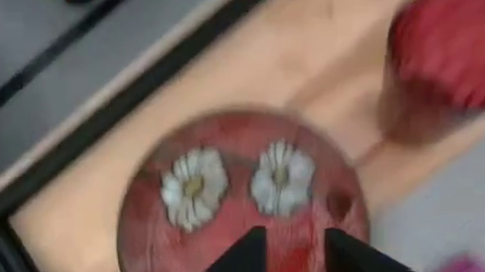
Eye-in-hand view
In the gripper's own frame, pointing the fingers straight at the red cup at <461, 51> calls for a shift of 4.1 inches right and 2.3 inches up.
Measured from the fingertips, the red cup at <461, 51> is 6.9 inches away.
